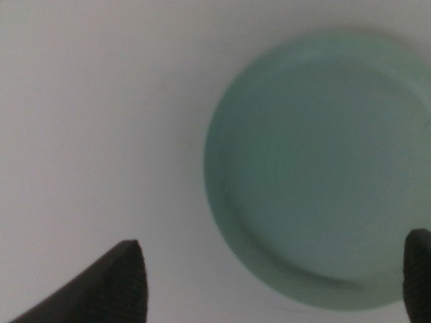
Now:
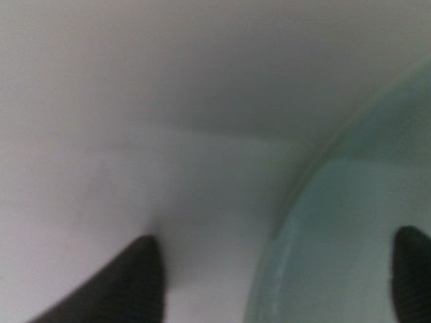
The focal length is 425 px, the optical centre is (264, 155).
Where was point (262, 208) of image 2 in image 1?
[210, 111]
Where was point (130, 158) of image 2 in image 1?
[157, 83]
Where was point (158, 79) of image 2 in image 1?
[173, 55]
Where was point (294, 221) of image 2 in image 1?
[224, 118]
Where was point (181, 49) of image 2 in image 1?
[183, 45]
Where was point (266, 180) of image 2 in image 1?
[213, 99]
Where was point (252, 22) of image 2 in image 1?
[212, 37]
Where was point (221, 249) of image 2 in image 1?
[190, 126]
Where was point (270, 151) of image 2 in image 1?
[216, 87]
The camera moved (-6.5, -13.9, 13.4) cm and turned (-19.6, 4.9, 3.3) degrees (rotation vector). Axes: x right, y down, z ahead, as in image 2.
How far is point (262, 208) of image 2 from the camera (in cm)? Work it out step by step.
In image 1: (210, 111)
Lens distortion: small
Corrected for the turn = (210, 111) rotated by (19.6, -4.9, -3.3) degrees = (157, -45)
Shift in y = -45 − 208 = -253 px
Pixels from centre = -45 − 155 = -200 px
Depth = (focal length × move down − pixels from centre × move ahead) / shift = (425 × (-13.9) − (-200) × 13.4) / (-253) = (-5907.5 − (-2680)) / (-253) = -3227.5 / (-253) = 12.8 cm
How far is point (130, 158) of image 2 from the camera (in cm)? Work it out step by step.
In image 1: (157, 83)
Lens distortion: small
Corrected for the turn = (157, 83) rotated by (19.6, -4.9, -3.3) degrees = (91, -78)
Shift in y = -78 − 158 = -236 px
Pixels from centre = -78 − 155 = -233 px
Depth = (focal length × move down − pixels from centre × move ahead) / shift = (425 × (-13.9) − (-233) × 13.4) / (-236) = (-5907.5 − (-3122.2)) / (-236) = -2785.3 / (-236) = 11.8 cm
